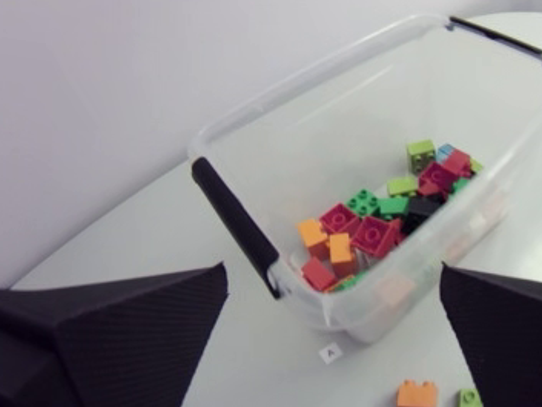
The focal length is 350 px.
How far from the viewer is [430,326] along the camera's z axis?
284mm

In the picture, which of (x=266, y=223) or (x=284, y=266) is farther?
(x=266, y=223)

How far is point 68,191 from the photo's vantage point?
0.492 meters

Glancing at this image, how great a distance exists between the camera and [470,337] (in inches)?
2.91

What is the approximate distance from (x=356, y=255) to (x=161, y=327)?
10.78 inches

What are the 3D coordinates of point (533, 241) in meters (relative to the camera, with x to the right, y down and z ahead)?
(0.273, 0.045, 0.290)

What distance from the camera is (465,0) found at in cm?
61.1

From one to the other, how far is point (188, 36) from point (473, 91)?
1.239ft

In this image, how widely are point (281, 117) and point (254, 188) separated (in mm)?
66

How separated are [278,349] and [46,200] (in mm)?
426

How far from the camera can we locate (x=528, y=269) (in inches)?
10.84

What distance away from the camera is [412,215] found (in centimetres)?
29.3

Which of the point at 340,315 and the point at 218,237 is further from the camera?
the point at 218,237

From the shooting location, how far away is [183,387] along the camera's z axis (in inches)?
3.21

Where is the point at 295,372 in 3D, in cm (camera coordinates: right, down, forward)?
(1.8, 15.9, 30.1)

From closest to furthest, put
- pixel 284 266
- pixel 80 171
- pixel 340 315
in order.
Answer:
pixel 340 315
pixel 284 266
pixel 80 171

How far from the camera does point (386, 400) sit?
0.844ft

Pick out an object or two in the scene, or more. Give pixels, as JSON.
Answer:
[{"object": "clear plastic container", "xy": [315, 80]}]
